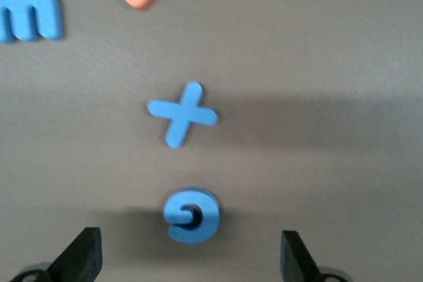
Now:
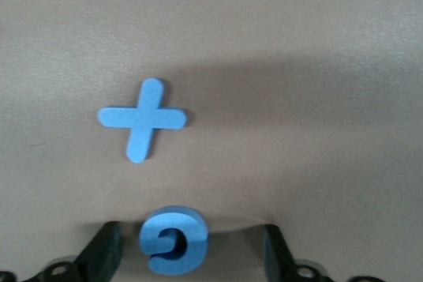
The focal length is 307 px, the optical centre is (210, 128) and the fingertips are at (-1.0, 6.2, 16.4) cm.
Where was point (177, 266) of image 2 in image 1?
[192, 236]
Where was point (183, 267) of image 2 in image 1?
[196, 237]
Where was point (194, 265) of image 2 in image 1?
[206, 237]
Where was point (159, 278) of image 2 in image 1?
[174, 244]
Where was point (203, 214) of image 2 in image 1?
[218, 197]
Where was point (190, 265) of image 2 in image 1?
[202, 237]
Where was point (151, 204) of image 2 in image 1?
[177, 183]
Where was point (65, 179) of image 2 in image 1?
[110, 154]
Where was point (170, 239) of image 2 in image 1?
[189, 213]
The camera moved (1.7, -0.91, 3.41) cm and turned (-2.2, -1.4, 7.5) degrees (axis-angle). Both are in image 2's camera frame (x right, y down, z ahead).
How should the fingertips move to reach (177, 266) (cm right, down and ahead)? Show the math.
Match in image 1: (192, 236)
Lens distortion: small
Corrected for the turn = (192, 236) rotated by (2.2, 1.4, -7.5) degrees = (213, 224)
Disparity in y = 224 - 266 = -42 px
Pixels from centre = 224 - 128 = 96 px
Depth = (focal length * move down - pixels from centre * move ahead) / disparity = (307 * (-0.91) - 96 * 3.41) / (-42) = (-279.37 - 327.36) / (-42) = -606.73 / (-42) = 14.4 cm
Right of the camera = (x - centre x) * depth / focal length = (177 - 210) * 14.4 / 307 = -1.5 cm
Down from the camera = (y - centre y) * depth / focal length = (266 - 128) * 14.4 / 307 = 6.5 cm
From the fingertips = (right, down, depth) - fingertips = (-1.5, 6.5, 14.4) - (-1.0, 6.2, 16.4) = (-0.5, 0.3, -2.0) cm
Is that point where the fingertips would close? yes
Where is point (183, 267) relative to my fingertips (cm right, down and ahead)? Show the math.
Match in image 1: (196, 237)
Lens distortion: small
Corrected for the turn = (196, 237) rotated by (2.2, 1.4, -7.5) degrees = (217, 224)
Disparity in y = 224 - 267 = -43 px
Pixels from centre = 224 - 128 = 96 px
Depth = (focal length * move down - pixels from centre * move ahead) / disparity = (307 * (-0.91) - 96 * 3.41) / (-43) = (-279.37 - 327.36) / (-43) = -606.73 / (-43) = 14.1 cm
Right of the camera = (x - centre x) * depth / focal length = (183 - 210) * 14.1 / 307 = -1.2 cm
Down from the camera = (y - centre y) * depth / focal length = (267 - 128) * 14.1 / 307 = 6.4 cm
From the fingertips = (right, down, depth) - fingertips = (-1.2, 6.4, 14.1) - (-1.0, 6.2, 16.4) = (-0.2, 0.2, -2.3) cm
Is that point where the fingertips would close? yes
